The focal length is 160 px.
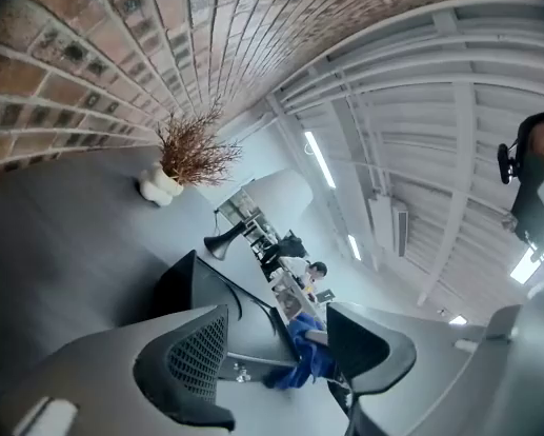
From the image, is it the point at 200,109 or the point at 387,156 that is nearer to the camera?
the point at 200,109

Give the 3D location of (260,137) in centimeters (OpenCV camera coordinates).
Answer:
(-26.8, -185.1, 342.6)

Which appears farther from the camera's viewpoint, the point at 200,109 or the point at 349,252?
the point at 349,252

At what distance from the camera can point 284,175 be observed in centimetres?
47.3

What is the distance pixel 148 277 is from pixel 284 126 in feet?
11.230

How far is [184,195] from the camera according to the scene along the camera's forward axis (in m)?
0.596

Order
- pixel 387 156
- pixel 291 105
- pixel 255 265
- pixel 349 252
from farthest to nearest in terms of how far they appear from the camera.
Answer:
pixel 349 252 > pixel 291 105 > pixel 387 156 > pixel 255 265

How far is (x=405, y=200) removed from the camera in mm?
2201

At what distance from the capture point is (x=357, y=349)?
0.067 m

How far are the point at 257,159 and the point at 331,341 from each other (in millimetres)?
3843

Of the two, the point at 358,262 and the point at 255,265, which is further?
the point at 358,262

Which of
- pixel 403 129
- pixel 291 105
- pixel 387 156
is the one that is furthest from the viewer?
pixel 291 105

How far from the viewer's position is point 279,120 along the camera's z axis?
2.949m

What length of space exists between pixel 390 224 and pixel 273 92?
3.282 m

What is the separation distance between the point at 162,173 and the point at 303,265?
83.66 inches

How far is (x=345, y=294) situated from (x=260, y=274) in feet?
13.577

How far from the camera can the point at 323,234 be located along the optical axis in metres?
4.617

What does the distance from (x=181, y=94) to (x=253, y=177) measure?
3.250m

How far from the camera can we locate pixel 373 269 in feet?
13.089

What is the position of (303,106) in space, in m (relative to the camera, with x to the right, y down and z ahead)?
(0.519, -1.859, 2.324)

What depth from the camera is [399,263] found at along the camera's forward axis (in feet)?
11.016

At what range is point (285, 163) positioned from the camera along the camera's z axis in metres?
3.886

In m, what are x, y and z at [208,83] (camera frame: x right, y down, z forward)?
(-0.316, -0.672, 0.631)
